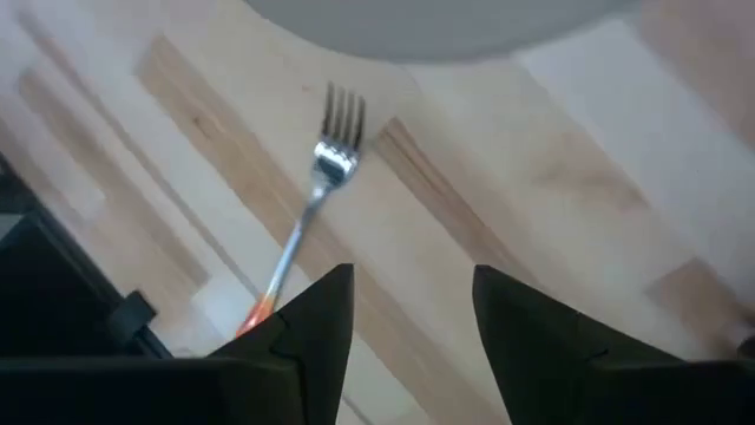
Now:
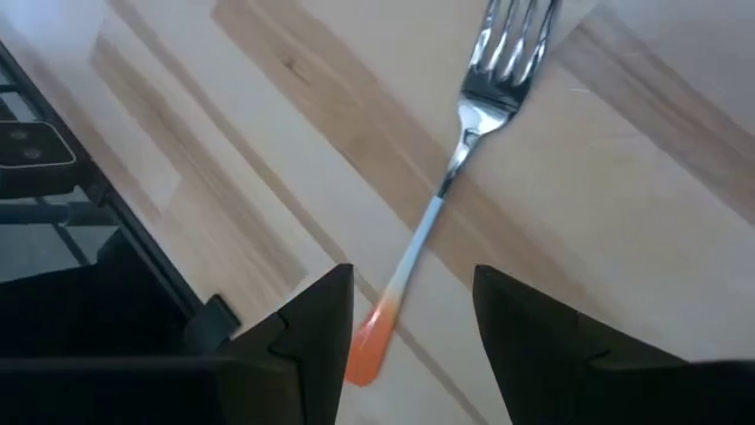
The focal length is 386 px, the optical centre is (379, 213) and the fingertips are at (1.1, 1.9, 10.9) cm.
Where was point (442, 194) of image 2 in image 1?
[302, 227]
